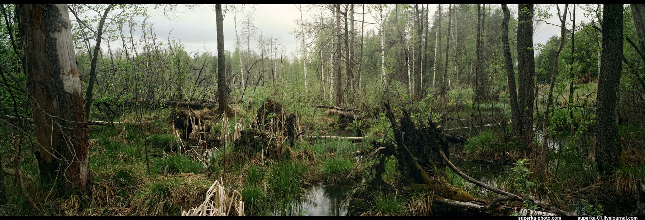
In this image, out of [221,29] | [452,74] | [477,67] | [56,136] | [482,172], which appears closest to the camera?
[56,136]

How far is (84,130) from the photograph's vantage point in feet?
12.5

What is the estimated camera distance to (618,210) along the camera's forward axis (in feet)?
14.8

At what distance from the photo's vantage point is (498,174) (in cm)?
634

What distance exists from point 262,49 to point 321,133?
102ft

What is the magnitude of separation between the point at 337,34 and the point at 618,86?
9.65 m

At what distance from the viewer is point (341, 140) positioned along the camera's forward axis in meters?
8.05

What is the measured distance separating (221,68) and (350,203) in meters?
7.74

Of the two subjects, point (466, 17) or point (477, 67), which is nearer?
point (477, 67)

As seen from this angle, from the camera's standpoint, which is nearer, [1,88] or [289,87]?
[1,88]

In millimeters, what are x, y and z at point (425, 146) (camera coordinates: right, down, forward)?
(1601, 572, 4621)

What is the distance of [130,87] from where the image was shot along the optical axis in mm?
7832

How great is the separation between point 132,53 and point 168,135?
220 cm

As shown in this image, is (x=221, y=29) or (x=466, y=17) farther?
(x=466, y=17)

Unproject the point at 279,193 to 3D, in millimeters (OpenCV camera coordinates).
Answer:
(-753, 1457, 5207)

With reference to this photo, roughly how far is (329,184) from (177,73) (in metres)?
5.88

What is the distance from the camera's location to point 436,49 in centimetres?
2805

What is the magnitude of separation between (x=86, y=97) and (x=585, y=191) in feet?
31.6

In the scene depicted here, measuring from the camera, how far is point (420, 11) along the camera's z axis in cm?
2123

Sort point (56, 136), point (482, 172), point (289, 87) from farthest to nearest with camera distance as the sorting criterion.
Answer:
point (289, 87) → point (482, 172) → point (56, 136)

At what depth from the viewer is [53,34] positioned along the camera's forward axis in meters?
3.50

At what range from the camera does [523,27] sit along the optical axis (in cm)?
683

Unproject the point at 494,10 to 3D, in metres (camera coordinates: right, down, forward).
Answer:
(18.23, -10.61, 31.66)
